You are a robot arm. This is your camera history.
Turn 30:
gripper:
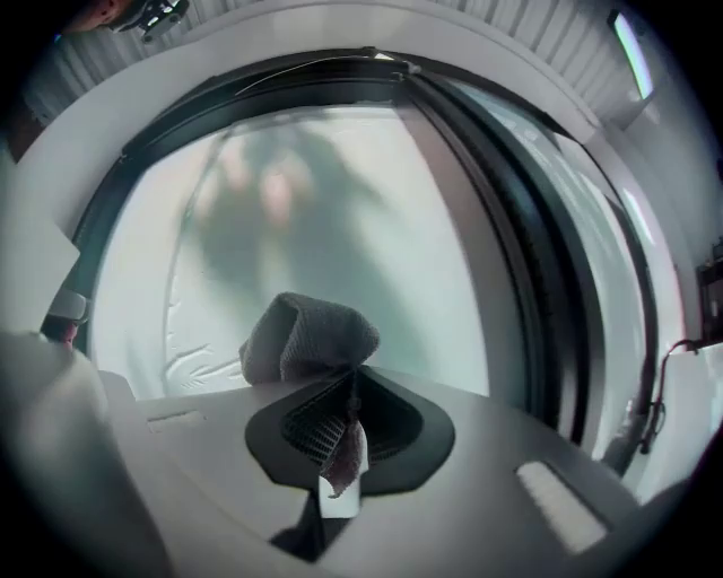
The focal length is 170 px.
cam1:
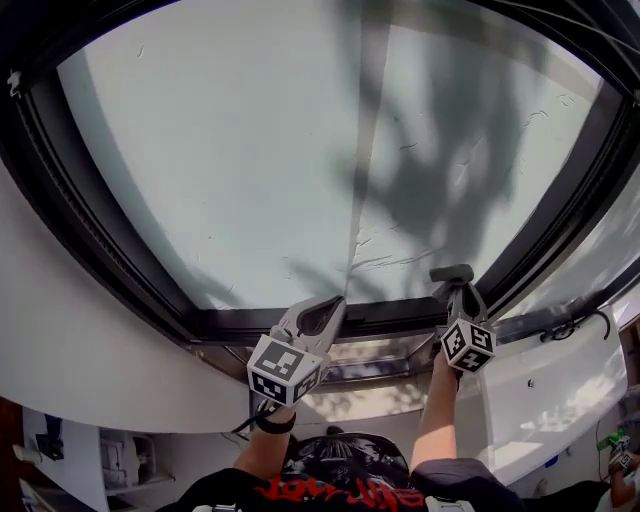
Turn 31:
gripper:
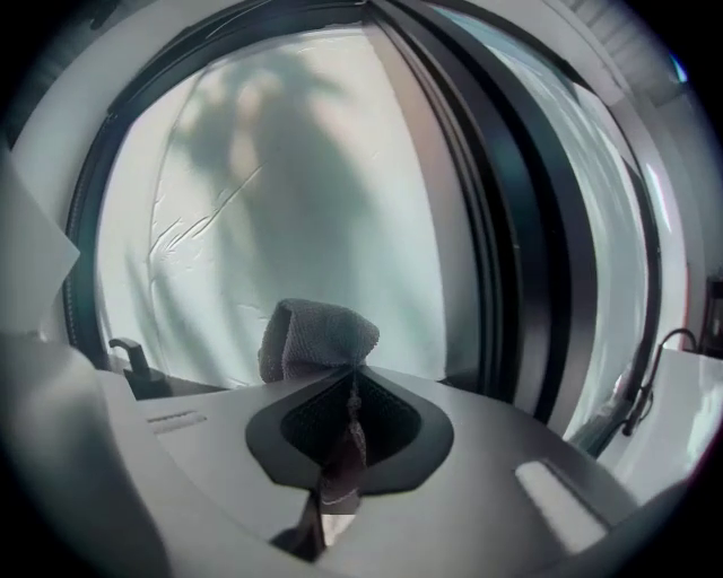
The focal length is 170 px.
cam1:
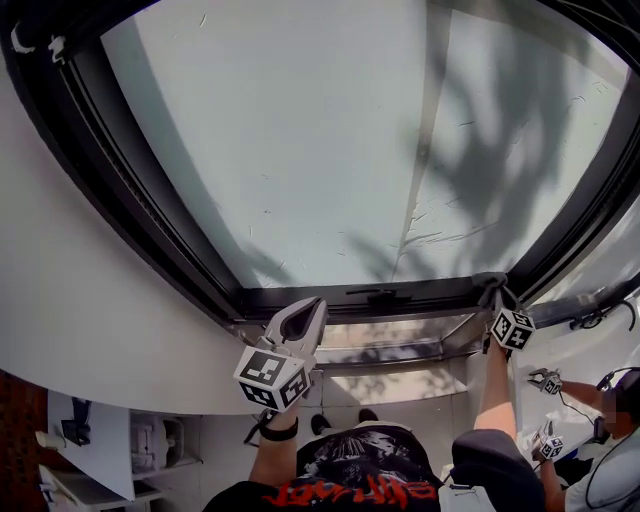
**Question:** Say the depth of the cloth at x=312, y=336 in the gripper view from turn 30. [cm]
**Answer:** 9.4 centimeters

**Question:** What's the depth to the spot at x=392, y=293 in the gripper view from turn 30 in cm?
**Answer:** 16.6 centimeters

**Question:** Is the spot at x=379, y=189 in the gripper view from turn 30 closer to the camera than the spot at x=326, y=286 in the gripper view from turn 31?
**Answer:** No

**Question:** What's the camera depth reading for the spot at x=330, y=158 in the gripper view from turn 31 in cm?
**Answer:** 14.6 centimeters

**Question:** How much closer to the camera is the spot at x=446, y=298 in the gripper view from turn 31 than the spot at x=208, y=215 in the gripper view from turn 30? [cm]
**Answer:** 4.7 centimeters

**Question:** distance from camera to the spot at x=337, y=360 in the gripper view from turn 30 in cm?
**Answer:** 9.6 centimeters

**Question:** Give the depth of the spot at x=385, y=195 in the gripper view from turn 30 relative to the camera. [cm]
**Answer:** 20.0 centimeters

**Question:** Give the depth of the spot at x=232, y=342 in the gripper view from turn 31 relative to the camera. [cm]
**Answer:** 15.1 centimeters

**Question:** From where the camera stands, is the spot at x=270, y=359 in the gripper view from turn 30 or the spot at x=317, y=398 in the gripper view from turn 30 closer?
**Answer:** The spot at x=317, y=398 in the gripper view from turn 30

